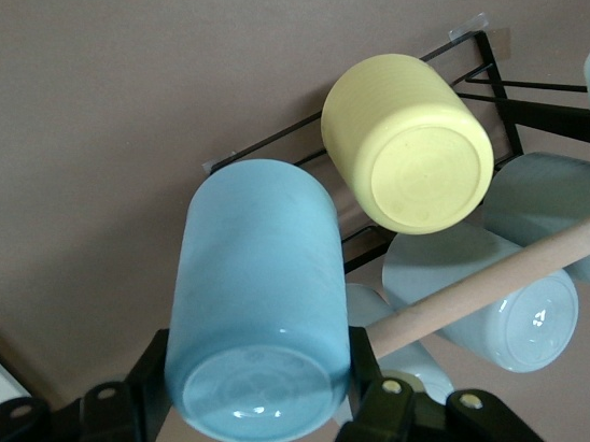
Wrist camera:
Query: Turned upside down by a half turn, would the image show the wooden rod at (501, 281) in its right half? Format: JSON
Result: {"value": "no"}
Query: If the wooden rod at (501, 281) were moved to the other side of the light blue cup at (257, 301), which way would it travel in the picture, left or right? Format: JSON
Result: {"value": "left"}
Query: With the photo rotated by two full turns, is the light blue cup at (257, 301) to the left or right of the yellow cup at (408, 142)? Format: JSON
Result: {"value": "left"}
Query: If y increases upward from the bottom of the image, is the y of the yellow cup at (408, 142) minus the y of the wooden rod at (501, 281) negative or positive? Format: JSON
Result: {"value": "positive"}
